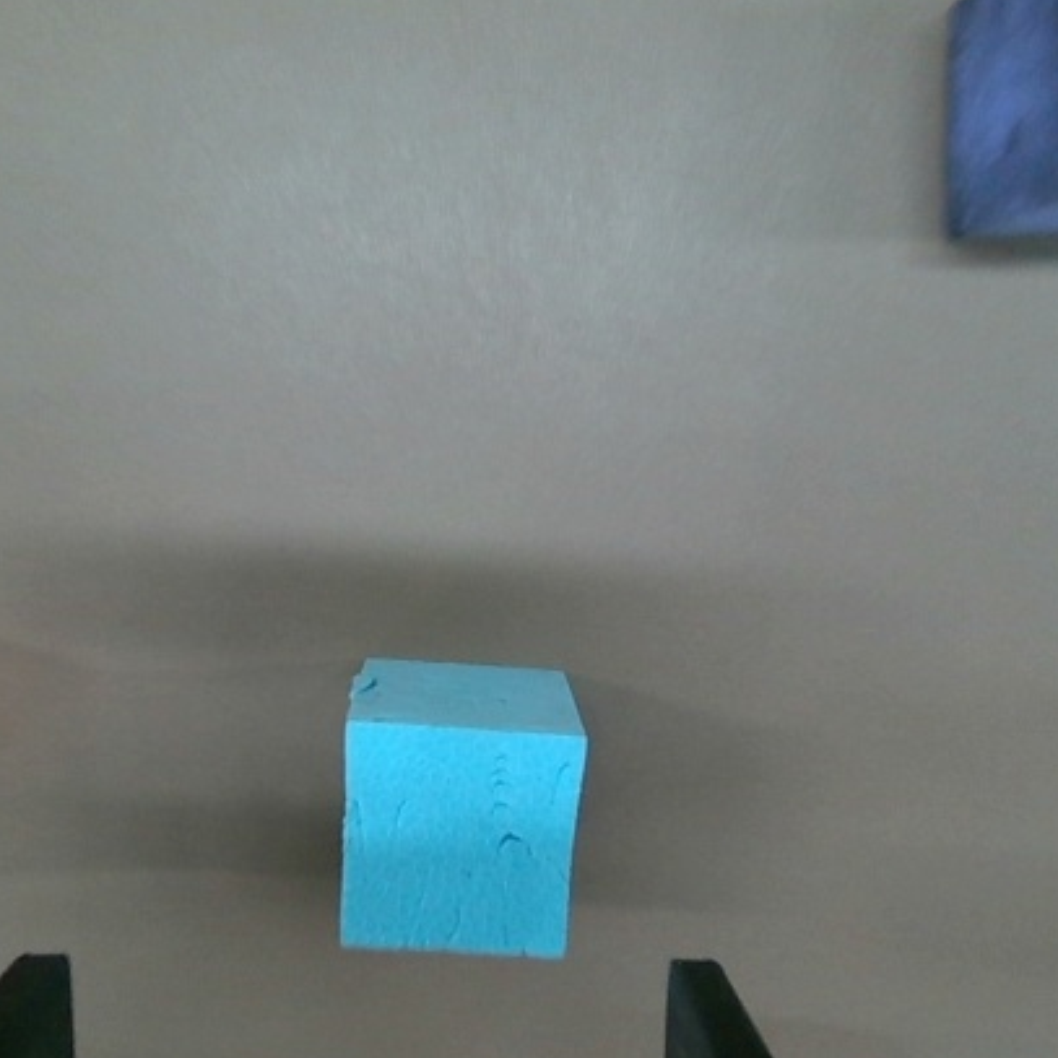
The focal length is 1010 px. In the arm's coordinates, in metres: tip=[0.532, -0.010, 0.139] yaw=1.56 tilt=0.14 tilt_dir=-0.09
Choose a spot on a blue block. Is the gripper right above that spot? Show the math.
Blue block: pixel (466, 752)
Where the gripper would land: (398, 778)
Offset right in the image ≈ 0.017 m
Offset up in the image ≈ 0.006 m
Image right, in the arm's axes = (cos(yaw), sin(yaw)) = (cos(1.56), sin(1.56)) = (0.011, 1.000)
Image up, in the arm's axes = (-sin(yaw), cos(yaw)) = (-1.000, 0.011)
Move = offset right × image right + offset up × image up = 0.017 × (0.011, 1.000) + 0.006 × (-1.000, 0.011) = (-0.006, 0.017) m
Goal = tip + move = (0.532, -0.010) + (-0.006, 0.017) = (0.526, 0.007) m
Length of the move = √((-0.006)² + 0.017²) = 0.018 m
Lined up (within 0.02 m)? 0.018 < 0.02, so yes
